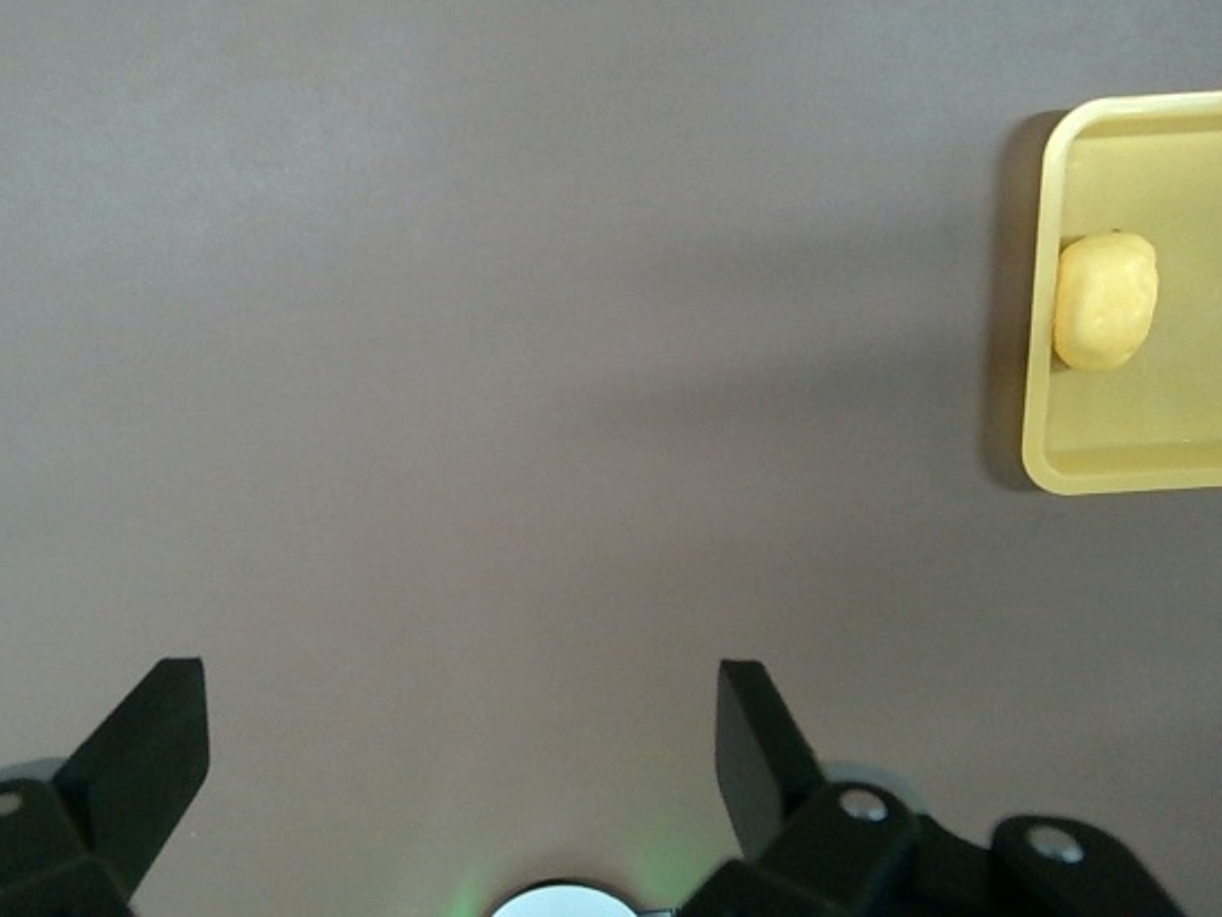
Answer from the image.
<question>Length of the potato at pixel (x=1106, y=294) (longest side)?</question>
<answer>Approx. 8.9 centimeters.</answer>
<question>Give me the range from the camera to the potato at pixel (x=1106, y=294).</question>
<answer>Approx. 54.3 centimeters.</answer>
